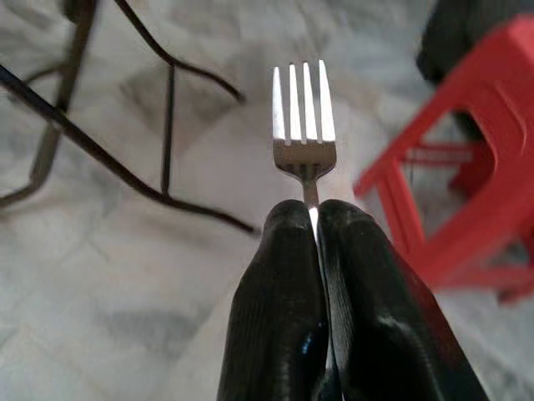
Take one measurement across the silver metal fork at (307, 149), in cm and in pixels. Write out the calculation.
Actual size ≈ 2.2 cm
Endpoints: (273, 151), (335, 149)
Apparent size = sqrt((335 - 273)^2 + (151 - 149)^2) = 62 px
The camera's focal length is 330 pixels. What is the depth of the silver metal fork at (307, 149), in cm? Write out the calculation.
Depth = focal length * actual size / apparent size = 330 * 2.2 / 62 = 11.7 cm
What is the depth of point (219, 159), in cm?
88.1
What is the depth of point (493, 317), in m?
0.79
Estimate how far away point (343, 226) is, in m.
0.07
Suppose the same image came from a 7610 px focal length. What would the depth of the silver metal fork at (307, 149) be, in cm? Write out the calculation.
Depth = focal length * actual size / apparent size = 7610 * 2.2 / 62 = 270.0 cm
